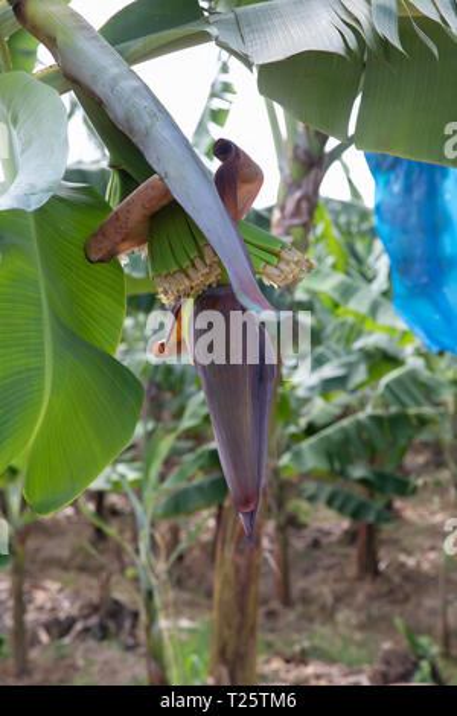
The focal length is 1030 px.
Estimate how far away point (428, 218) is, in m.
2.415
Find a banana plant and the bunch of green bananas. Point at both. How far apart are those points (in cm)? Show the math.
Banana plant: at (150, 512), depth ≈ 366.5 cm
Bunch of green bananas: at (201, 262), depth ≈ 164.6 cm
Difference across the image ≈ 74.2 cm
Depth difference = 366.5 − 164.6 = 201.9 cm
Distance = √(difference across the image² + depth difference²) = √(74.2² + 201.9²) = 215.1 cm
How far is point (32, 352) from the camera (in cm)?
179.9
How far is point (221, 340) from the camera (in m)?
1.594
